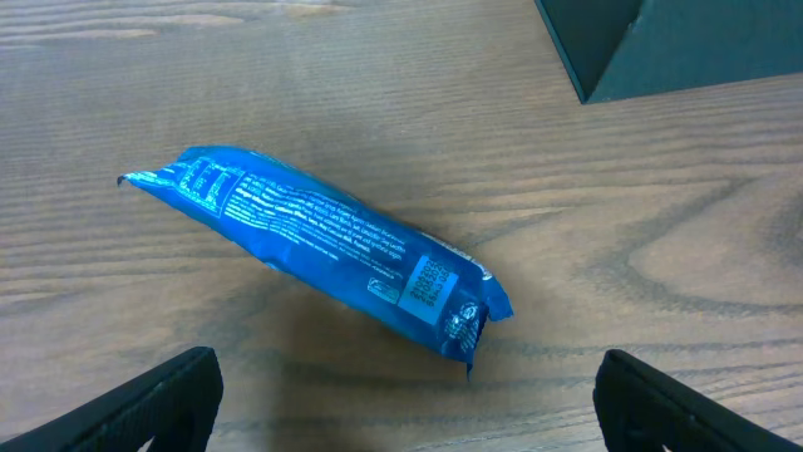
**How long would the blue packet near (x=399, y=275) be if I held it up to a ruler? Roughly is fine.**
It's 16 centimetres long.

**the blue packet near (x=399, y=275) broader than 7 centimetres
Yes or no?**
no

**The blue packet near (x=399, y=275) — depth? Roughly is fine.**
The depth is 17 centimetres.

